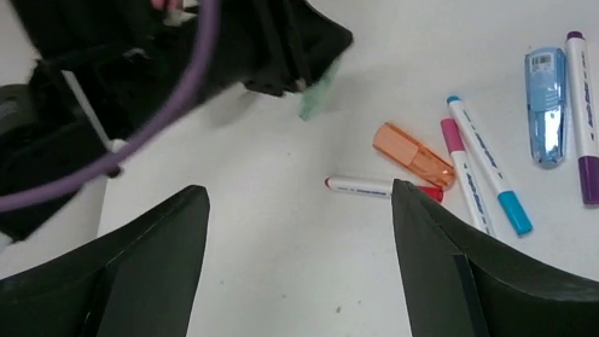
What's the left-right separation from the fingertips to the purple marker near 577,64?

Right: 18.7 cm

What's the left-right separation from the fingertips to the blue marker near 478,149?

Right: 13.1 cm

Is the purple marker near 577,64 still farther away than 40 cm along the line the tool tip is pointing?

Nope

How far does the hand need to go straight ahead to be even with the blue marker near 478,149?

14.3 cm

